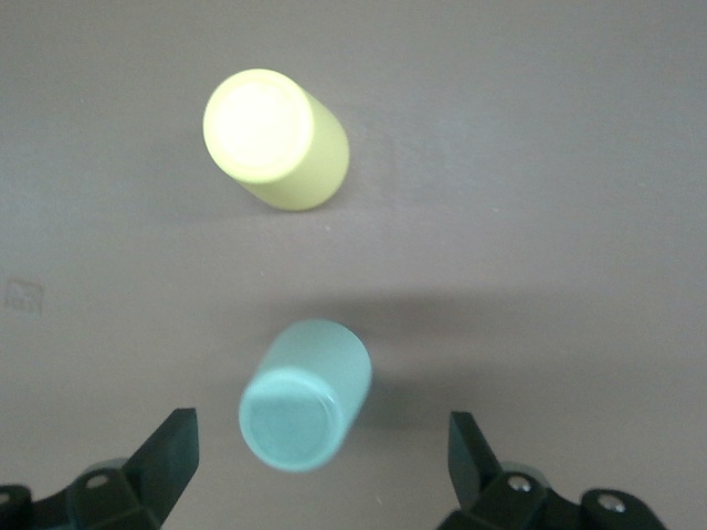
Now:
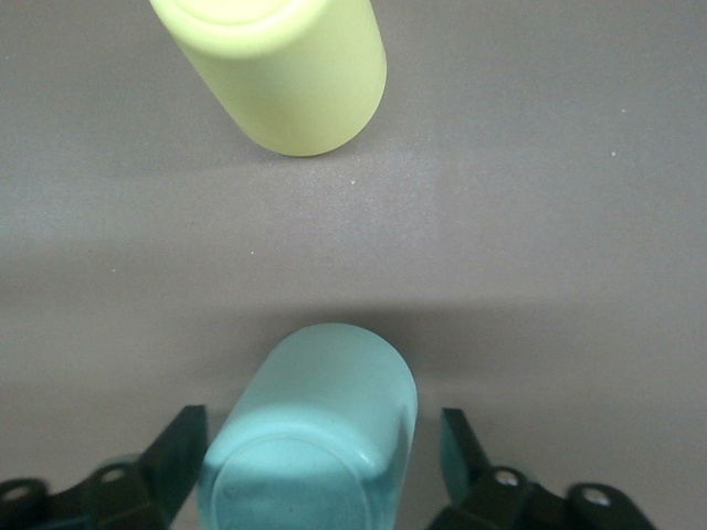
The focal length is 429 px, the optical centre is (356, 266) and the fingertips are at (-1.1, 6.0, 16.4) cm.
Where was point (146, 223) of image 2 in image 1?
[190, 253]
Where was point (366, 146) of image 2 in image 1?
[336, 203]
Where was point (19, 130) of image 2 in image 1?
[102, 193]
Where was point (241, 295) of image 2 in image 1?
[255, 300]
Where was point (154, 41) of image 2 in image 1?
[194, 134]
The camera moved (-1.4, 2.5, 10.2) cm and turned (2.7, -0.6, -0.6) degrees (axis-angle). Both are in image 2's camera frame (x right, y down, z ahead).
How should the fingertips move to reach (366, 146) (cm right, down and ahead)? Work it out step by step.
Same point in image 1: (336, 203)
Lens distortion: small
Corrected for the turn = (336, 203) rotated by (-2.7, 0.6, 0.6) degrees = (341, 223)
Disparity in y = 223 - 146 = 77 px
Pixels from centre = 223 - 266 = -43 px
Depth = (focal length * move down - pixels from centre * move ahead) / disparity = (429 * 2.5 - (-43) * 10.2) / 77 = (1072.5 - (-438.6)) / 77 = 1511.1 / 77 = 19.6 cm
Right of the camera = (x - centre x) * depth / focal length = (366 - 356) * 19.6 / 429 = 0.5 cm
Down from the camera = (y - centre y) * depth / focal length = (146 - 266) * 19.6 / 429 = -5.5 cm
Offset = (right, down, depth) - fingertips = (0.5, -5.5, 19.6) - (-1.1, 6.0, 16.4) = (1.6, -11.5, 3.2) cm
Between the fingers? no
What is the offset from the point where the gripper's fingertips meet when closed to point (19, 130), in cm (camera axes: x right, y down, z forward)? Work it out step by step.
Same point in image 1: (102, 193)
Lens distortion: small
Corrected for the turn = (102, 193) rotated by (-2.7, 0.6, 0.6) degrees = (110, 211)
Disparity in x = 110 - 19 = 91 px
Pixels from centre = 110 - 356 = -246 px
Depth = (focal length * move right - pixels from centre * move ahead) / disparity = (429 * (-1.4) - (-246) * 10.2) / 91 = (-600.6 - (-2509.2)) / 91 = 1908.6 / 91 = 21.0 cm
Right of the camera: about -16.7 cm
Down from the camera: about -6.7 cm
Offset = (right, down, depth) - fingertips = (-16.7, -6.7, 21.0) - (-1.1, 6.0, 16.4) = (-15.6, -12.7, 4.6) cm
Between the fingers? no
